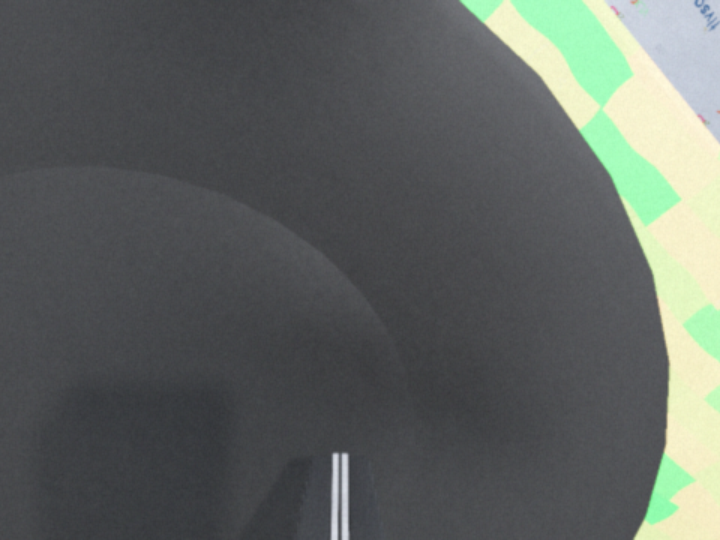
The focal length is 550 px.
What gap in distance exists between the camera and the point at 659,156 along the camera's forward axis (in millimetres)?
107

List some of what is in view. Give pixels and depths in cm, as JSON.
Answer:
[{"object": "plate", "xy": [243, 276], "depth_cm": 11.4}]

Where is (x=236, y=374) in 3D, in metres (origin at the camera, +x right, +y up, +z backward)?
(-0.028, -0.024, -0.125)

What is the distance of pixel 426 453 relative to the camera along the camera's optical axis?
134mm

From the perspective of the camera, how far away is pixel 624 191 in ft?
0.36

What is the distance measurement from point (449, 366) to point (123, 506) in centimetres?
9.5

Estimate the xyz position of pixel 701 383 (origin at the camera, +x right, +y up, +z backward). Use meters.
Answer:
(0.080, -0.027, -0.130)

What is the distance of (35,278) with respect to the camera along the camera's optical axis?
115 mm

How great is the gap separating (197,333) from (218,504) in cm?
5.3

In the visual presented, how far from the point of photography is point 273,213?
10.8 cm

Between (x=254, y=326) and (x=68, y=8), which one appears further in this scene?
(x=254, y=326)

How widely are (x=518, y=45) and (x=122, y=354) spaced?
0.10m

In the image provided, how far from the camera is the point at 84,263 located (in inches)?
4.46

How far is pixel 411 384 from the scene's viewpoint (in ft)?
0.41

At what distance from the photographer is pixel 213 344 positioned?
122 mm

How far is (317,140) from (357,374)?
5.5 centimetres
